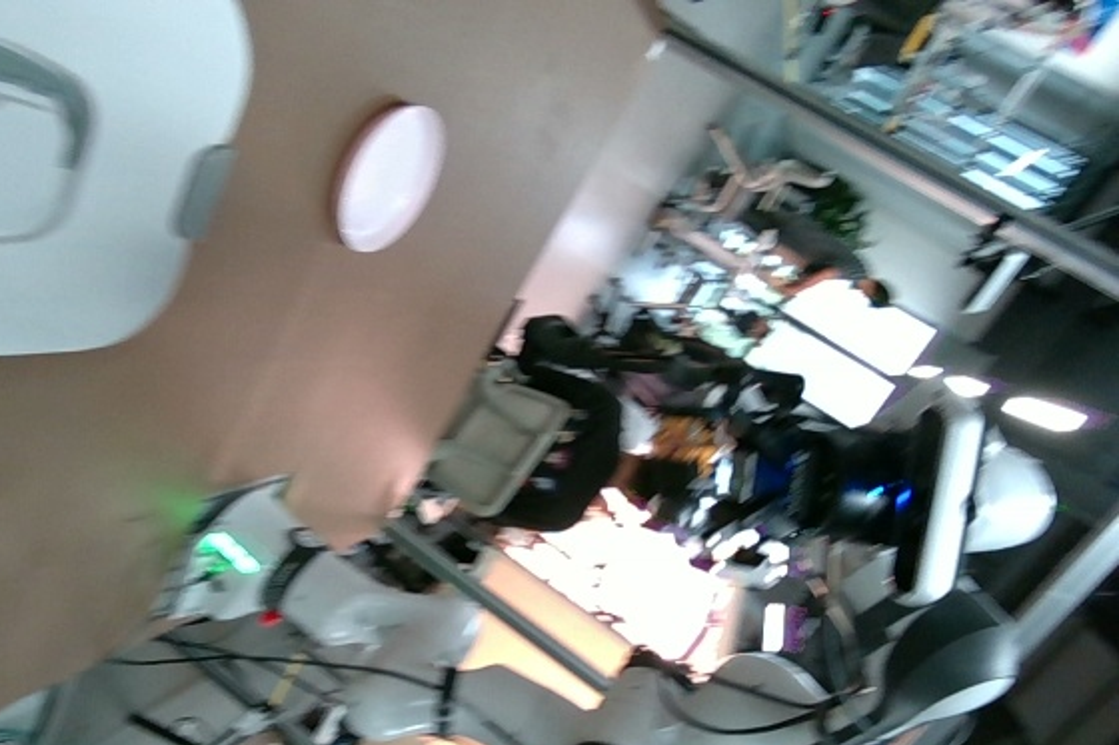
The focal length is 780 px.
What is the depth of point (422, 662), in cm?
101.4
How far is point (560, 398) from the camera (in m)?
2.197
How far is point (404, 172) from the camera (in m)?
0.923
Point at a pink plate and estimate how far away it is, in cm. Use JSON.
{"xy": [390, 178], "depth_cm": 90.8}
